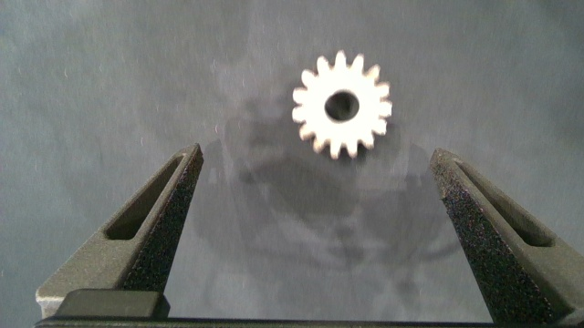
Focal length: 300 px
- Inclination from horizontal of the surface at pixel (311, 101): 5 degrees
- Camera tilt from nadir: 12 degrees
